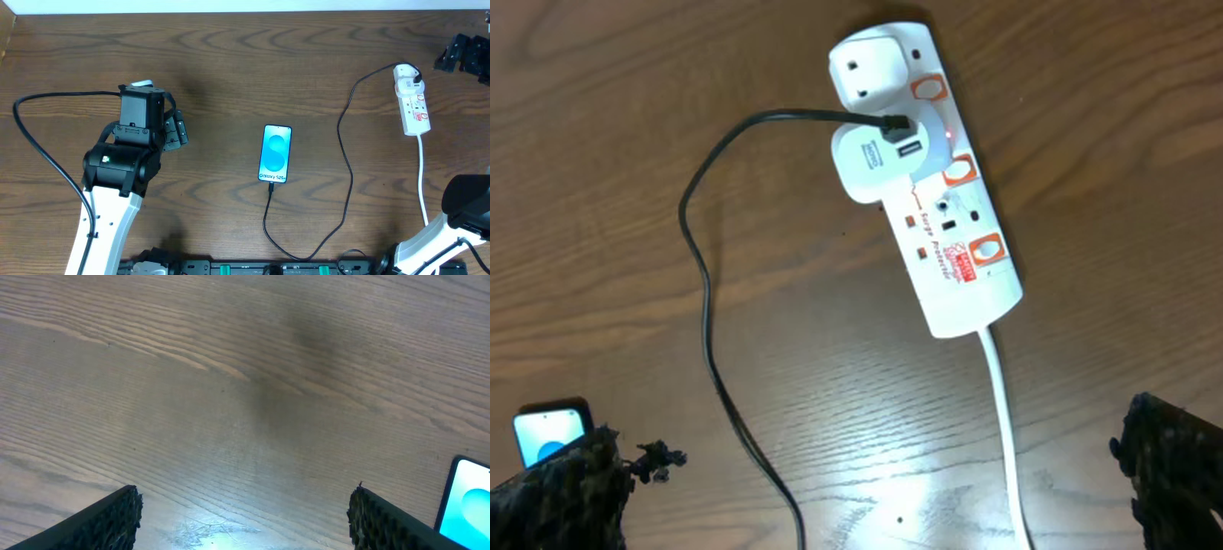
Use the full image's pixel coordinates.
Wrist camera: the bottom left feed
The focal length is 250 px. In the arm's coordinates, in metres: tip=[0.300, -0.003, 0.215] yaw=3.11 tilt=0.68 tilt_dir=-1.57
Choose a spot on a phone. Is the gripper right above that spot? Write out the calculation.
Phone: at (468, 499)
Going straight down, the gripper lands at: (250, 478)
Gap right in the picture ≈ 0.259 m
Gap up in the picture ≈ -0.022 m
Picture right, in the arm's axes = (cos(yaw), sin(yaw)) = (cos(3.11), sin(3.11)) = (-1.000, 0.032)
Picture up, in the arm's axes = (-sin(yaw), cos(yaw)) = (-0.032, -1.000)
Move = gap right × picture right + gap up × picture up = 0.259 × (-1.000, 0.032) + (-0.022) × (-0.032, -1.000) = (-0.258, 0.030) m
Target = tip + move = (0.300, -0.003) + (-0.258, 0.030) = (0.042, 0.027) m
Distance to move = √((-0.258)² + 0.030²) = 0.260 m
Lined up (within 0.02 m)? 0.260 ≥ 0.02, so no
